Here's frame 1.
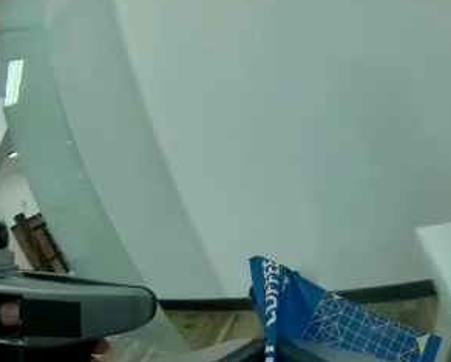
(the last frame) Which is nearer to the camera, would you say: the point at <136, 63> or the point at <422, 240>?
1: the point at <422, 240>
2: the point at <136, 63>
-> 1
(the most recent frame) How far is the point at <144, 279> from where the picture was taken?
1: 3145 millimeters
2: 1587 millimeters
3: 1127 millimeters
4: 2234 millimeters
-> 2
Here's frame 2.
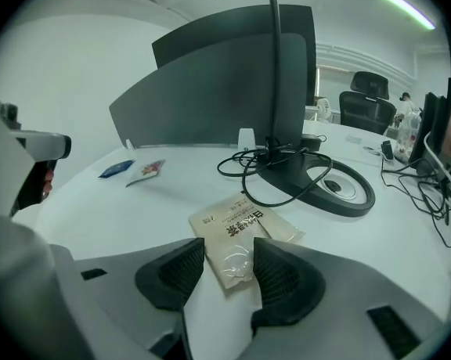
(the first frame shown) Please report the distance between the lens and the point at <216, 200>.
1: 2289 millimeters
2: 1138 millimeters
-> 2
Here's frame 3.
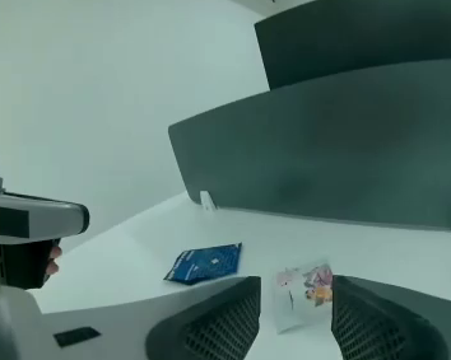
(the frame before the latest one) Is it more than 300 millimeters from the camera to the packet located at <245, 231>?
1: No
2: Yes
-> 1
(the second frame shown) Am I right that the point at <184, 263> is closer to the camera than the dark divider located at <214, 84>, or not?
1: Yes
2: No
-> 1
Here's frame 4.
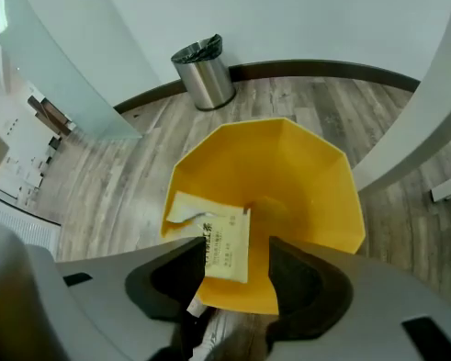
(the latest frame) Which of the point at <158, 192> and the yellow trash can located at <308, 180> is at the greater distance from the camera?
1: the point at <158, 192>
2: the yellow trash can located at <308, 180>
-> 1
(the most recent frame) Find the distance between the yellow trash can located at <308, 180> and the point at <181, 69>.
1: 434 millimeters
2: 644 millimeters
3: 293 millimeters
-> 2
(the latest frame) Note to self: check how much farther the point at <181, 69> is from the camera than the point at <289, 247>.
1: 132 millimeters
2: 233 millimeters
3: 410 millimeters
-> 3
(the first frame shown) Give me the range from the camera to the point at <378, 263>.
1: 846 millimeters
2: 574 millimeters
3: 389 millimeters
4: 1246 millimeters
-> 1
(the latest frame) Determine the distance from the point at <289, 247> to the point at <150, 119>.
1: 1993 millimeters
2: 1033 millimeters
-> 2
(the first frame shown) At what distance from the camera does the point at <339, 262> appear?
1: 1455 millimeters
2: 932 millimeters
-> 2
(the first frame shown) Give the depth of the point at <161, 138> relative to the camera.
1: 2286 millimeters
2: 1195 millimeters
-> 2
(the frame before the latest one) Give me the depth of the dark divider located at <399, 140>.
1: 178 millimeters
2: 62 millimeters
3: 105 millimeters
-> 1
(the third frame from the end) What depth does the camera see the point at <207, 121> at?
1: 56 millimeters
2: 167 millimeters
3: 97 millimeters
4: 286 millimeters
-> 4
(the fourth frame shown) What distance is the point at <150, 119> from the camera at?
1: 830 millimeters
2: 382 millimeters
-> 1
